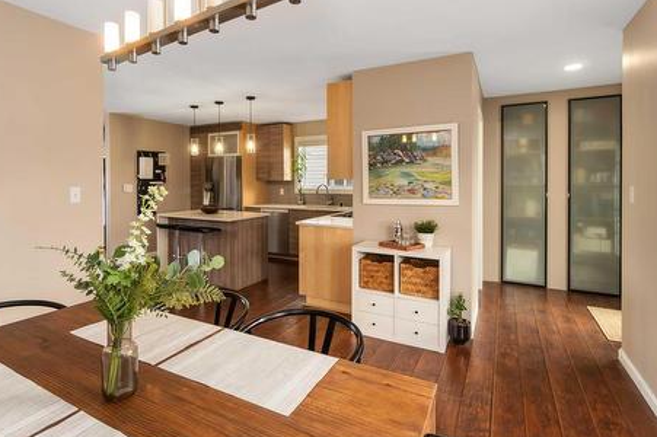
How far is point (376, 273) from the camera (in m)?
3.189
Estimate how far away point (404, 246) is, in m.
3.126
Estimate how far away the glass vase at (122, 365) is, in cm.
104.7
